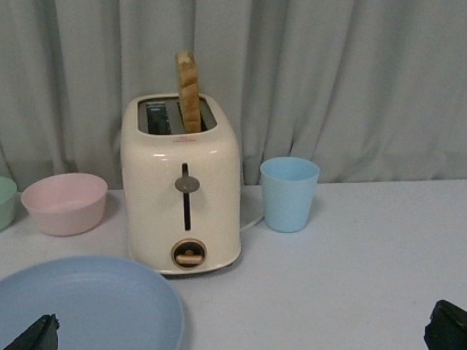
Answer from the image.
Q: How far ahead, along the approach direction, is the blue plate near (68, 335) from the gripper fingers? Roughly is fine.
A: 0.26 meters forward.
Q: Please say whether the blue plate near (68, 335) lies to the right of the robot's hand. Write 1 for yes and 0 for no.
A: 0
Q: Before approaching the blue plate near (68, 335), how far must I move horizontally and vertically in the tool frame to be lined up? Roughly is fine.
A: 0.13 meters left / 0.26 meters down.
